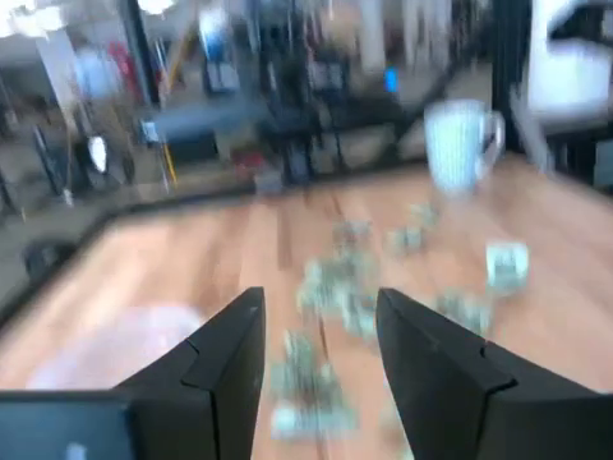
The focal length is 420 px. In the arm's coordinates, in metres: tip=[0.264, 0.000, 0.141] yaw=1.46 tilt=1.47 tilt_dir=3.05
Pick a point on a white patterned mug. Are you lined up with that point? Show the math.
White patterned mug: pixel (461, 122)
Spot straight below the gripper: below the image
Gap right in the image ≈ 0.184 m
Gap up in the image ≈ 0.385 m
Image right, in the arm's axes = (cos(yaw), sin(yaw)) = (cos(1.46), sin(1.46)) = (0.111, 0.994)
Image up, in the arm's axes = (-sin(yaw), cos(yaw)) = (-0.994, 0.111)
Move = gap right · image right + gap up · image up = 0.184 · (0.111, 0.994) + 0.385 · (-0.994, 0.111) = (-0.362, 0.226) m
New position = tip + move = (0.264, 0.000) + (-0.362, 0.226) = (-0.098, 0.226) m
Distance to move = √((-0.362)² + 0.226²) = 0.427 m
Lined up (within 0.02 m)? 0.427 ≥ 0.02, so no
